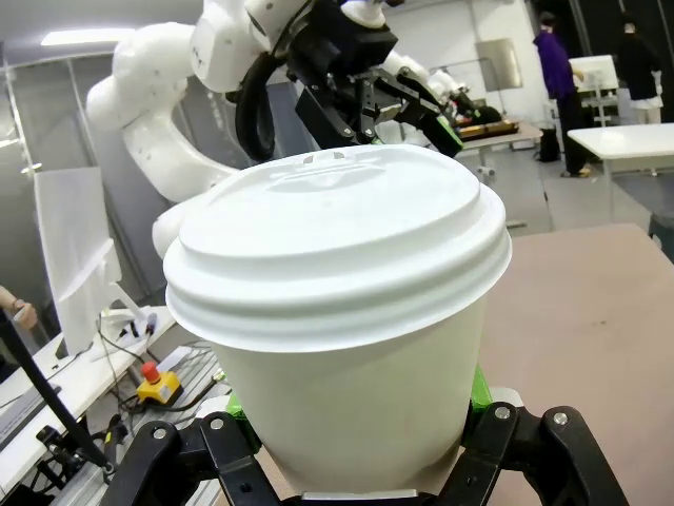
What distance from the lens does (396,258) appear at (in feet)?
0.212

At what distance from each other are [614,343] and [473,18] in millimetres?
6355

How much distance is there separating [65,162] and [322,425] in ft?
11.306

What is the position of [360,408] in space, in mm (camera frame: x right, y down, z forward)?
(5, 30, 74)

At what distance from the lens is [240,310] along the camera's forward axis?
0.216 ft

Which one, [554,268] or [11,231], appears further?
[11,231]

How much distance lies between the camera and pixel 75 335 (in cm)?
62.3

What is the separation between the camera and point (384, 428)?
0.260 feet

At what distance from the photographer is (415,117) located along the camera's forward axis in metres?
0.344

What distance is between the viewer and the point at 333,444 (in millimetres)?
82

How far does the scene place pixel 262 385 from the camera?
2.95 inches

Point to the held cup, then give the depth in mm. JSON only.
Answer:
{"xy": [337, 317], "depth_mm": 63}

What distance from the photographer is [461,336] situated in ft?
0.246

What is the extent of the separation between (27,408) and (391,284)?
3.304ft

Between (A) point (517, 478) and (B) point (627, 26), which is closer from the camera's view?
(A) point (517, 478)

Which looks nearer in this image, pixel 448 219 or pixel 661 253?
pixel 448 219

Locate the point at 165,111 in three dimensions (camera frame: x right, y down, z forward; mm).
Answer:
(-306, -269, 606)

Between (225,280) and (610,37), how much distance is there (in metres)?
7.033
